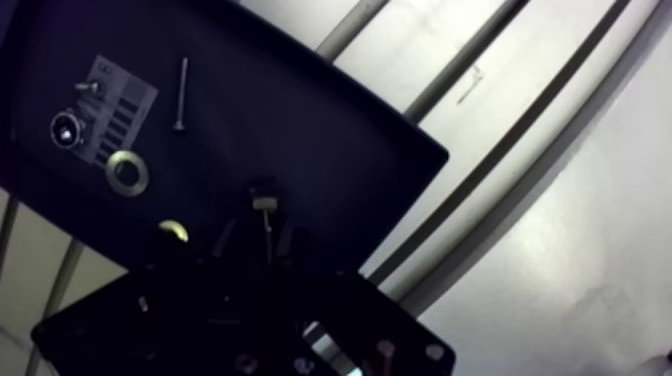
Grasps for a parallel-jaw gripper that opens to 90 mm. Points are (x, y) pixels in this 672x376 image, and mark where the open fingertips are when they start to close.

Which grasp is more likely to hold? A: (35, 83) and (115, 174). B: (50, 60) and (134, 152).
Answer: A

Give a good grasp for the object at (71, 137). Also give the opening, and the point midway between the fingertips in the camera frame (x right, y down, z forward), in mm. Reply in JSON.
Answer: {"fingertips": [[61, 87], [89, 163]], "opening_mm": 40, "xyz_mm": [-122, -34, 150]}

